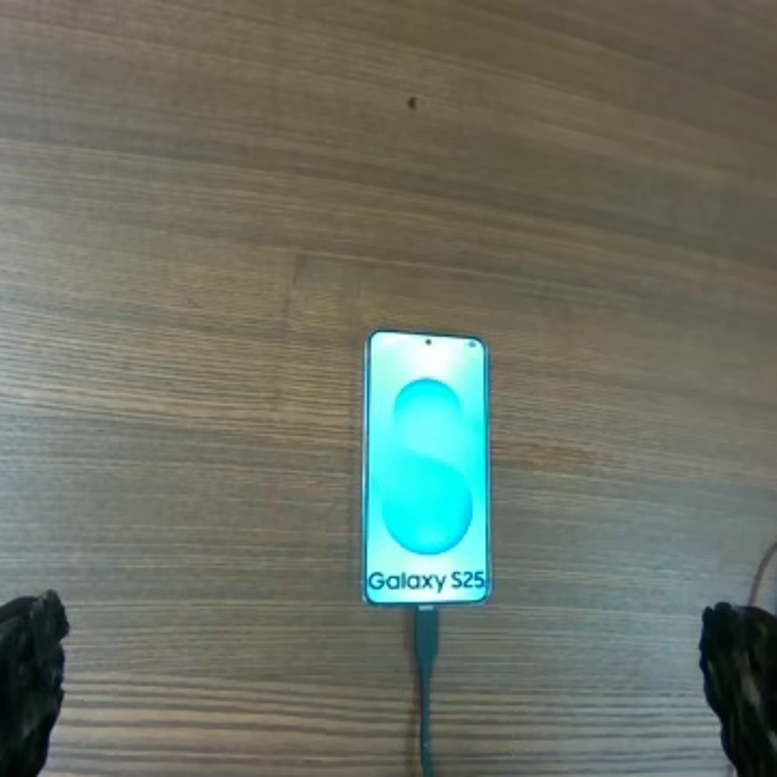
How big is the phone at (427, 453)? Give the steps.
Physical size ≈ 14.4 cm
Edge pixels: (427, 335), (427, 603)
Size in pixels = 603 - 335 = 268 px
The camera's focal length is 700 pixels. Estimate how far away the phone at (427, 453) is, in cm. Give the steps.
Depth = focal length × physical size / size in pixels = 700 × 14.4 / 268 = 37.6 cm
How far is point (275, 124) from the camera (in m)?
0.393
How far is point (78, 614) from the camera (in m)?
0.323
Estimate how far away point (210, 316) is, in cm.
36.4
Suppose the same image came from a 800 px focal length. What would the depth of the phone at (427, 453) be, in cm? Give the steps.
Depth = focal length × physical size / size in pixels = 800 × 14.4 / 268 = 43.0 cm
